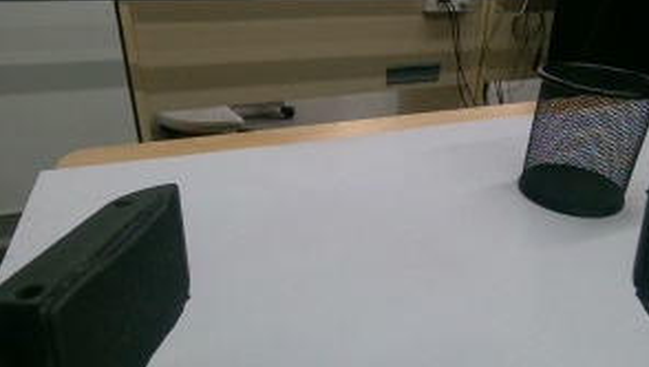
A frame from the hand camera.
Which has the larger distance to the camera, the point at (524,45) or the point at (566,275)?
Answer:
point at (524,45)
How much distance lies between the point at (184,102) and the point at (173,286), point to point? Measure in centimeters. No need to be exact. Leave out the unit.
Answer:
146
The point at (625,354) or the point at (173,286): which one is farther away from the camera?
Answer:
point at (625,354)
Looking at this photo, would you say the point at (184,102) is nearer to the camera than the point at (552,105)?
Answer:
no
Give an estimate of the distance between the point at (524,45) and the point at (409,54). Measure in centimeters. No need to be exact. Leave out the unit.
Answer:
49
Estimate how far from the lens the point at (409,54) is. Measure in centimeters. No need to be exact. Leave out the unit.
Answer:
162
If you measured straight from the point at (625,354) to the point at (566,275) with a ruler, what would you get? Measure in centimeters. No need to be exact. Leave out the unit.
Answer:
6
